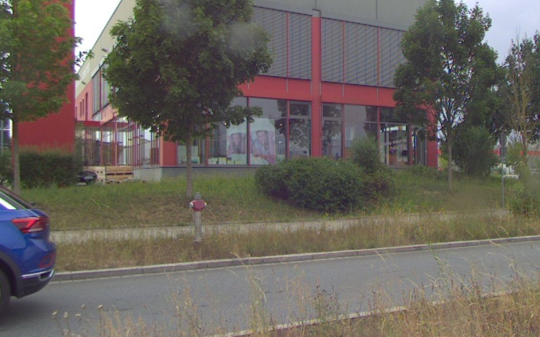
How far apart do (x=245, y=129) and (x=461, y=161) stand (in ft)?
41.9

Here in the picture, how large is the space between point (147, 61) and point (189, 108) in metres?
1.95

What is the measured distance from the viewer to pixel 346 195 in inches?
732

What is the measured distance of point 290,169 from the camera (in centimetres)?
1793

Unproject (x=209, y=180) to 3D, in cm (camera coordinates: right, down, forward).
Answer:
(-245, 45, 2110)

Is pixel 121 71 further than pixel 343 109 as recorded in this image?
No

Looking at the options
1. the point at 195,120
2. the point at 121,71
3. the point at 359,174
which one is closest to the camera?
the point at 121,71

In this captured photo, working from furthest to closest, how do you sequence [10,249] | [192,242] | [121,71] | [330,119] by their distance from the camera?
1. [330,119]
2. [121,71]
3. [192,242]
4. [10,249]

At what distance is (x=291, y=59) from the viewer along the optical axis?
27.3 metres

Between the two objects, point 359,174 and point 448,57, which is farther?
point 448,57

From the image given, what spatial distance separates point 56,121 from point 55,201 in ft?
59.8

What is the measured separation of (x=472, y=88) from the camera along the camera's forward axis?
2168 centimetres

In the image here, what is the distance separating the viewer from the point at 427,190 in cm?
2287

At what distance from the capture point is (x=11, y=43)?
1422cm

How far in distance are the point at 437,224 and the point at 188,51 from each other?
8.85m

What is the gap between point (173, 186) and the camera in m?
18.9

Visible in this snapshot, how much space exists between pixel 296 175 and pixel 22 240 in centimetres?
1316

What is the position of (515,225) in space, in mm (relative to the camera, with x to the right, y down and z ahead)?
(6556, 1472, 13435)

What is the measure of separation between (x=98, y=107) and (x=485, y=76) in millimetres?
29988

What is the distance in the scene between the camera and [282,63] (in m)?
27.0

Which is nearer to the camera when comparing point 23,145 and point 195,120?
point 195,120

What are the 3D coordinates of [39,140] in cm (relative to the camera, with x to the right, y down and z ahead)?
(-965, -114, 2207)

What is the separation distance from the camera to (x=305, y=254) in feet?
32.5
